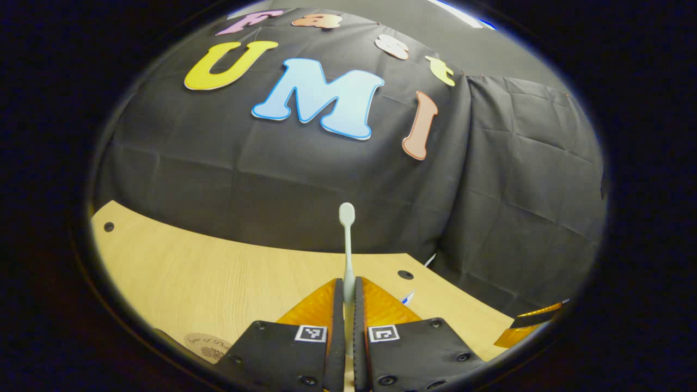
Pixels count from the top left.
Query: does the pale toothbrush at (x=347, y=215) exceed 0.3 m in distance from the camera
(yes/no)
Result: No
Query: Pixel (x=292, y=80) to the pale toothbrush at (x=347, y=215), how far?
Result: 0.603 m
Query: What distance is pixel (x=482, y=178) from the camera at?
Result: 0.642 m
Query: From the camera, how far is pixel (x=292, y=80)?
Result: 0.446 m
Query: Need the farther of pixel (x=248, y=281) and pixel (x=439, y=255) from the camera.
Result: Pixel (x=439, y=255)
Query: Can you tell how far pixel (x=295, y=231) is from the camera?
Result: 0.590 m
